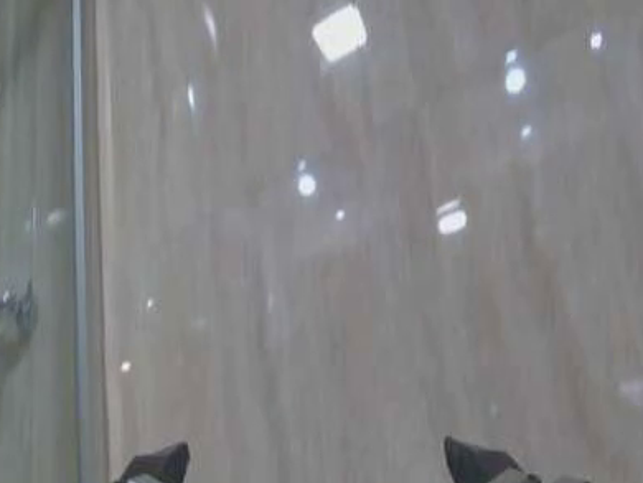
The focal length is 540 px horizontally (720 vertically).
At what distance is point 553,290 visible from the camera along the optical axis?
66.6cm

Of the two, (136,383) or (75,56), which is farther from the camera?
(75,56)

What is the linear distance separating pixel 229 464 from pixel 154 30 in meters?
0.697

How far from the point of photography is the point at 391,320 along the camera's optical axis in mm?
753

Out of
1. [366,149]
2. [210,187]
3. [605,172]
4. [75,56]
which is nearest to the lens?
[605,172]

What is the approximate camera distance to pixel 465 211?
74.1 centimetres

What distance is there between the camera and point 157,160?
104.2 cm

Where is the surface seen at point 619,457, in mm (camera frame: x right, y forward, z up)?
(332, 590, -181)

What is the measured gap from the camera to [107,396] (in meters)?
0.971

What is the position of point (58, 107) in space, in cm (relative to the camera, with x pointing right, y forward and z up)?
(-58.9, 118.4, 22.4)

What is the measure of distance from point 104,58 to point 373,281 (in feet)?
2.513

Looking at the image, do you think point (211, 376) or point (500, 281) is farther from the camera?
point (211, 376)

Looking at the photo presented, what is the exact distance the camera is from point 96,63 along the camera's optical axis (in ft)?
3.878

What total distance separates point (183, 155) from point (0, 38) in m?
0.726

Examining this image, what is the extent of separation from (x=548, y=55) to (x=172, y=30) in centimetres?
71.6

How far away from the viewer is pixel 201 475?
83.2 cm

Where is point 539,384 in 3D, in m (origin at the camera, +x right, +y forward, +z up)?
(0.266, 0.647, -0.132)

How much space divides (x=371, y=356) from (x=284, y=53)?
0.435m

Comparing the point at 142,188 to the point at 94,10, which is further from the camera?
the point at 94,10

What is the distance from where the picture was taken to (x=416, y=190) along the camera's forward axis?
2.562 feet

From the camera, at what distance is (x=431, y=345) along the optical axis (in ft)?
2.361

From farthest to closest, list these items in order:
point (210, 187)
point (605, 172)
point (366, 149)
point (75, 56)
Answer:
point (75, 56)
point (210, 187)
point (366, 149)
point (605, 172)

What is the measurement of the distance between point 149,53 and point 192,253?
369 mm
